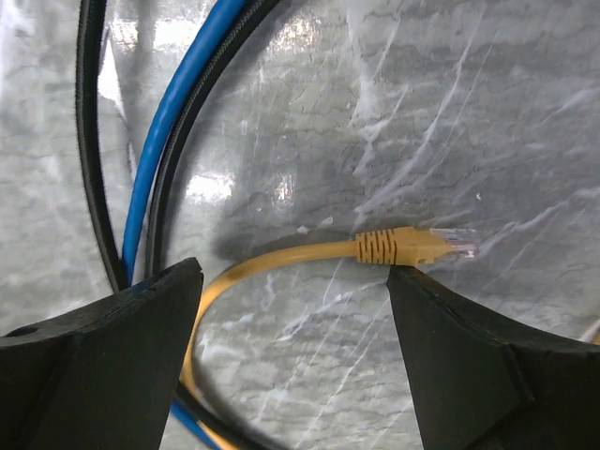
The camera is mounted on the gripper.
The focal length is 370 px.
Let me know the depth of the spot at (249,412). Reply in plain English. Approximately 20.4 cm.
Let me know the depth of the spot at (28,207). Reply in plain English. Approximately 16.5 cm.
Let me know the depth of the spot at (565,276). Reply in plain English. Approximately 14.0 cm.
